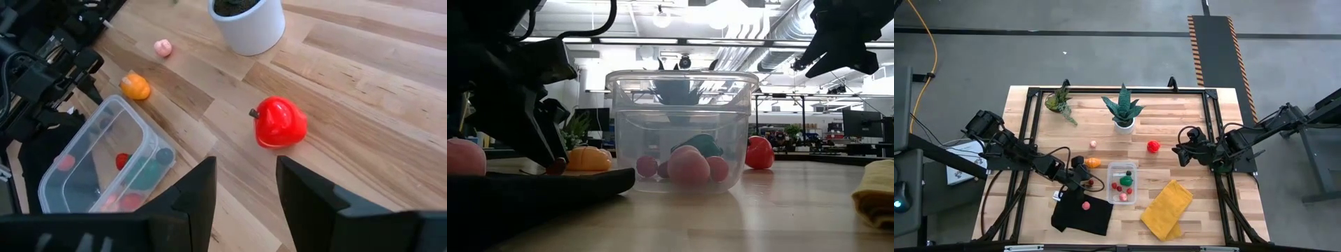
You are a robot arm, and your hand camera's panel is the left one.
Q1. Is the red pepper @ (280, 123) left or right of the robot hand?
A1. right

